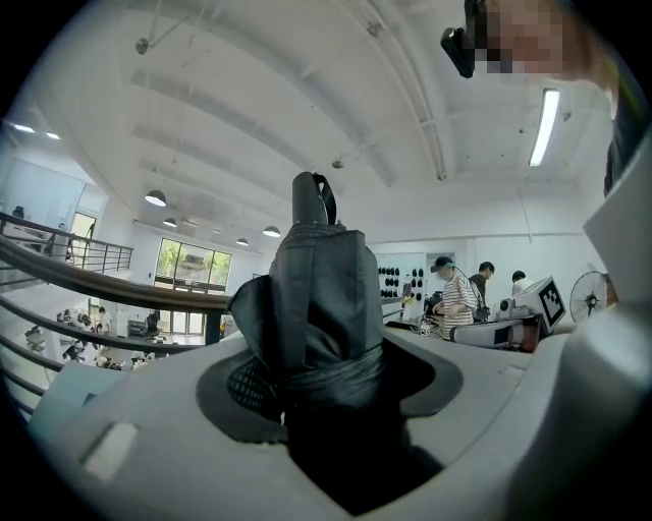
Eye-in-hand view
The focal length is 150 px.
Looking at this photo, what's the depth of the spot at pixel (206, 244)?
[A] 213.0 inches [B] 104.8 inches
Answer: A
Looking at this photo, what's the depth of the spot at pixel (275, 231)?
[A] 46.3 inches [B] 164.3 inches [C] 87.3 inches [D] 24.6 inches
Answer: B
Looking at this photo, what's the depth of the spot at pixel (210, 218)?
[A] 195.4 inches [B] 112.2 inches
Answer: A
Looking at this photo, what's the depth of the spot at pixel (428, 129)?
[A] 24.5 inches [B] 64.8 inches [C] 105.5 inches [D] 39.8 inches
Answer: B
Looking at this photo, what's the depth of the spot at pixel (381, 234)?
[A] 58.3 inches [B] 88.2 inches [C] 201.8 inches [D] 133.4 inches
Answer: D
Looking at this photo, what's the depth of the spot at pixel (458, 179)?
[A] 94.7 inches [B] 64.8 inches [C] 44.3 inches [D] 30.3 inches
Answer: A
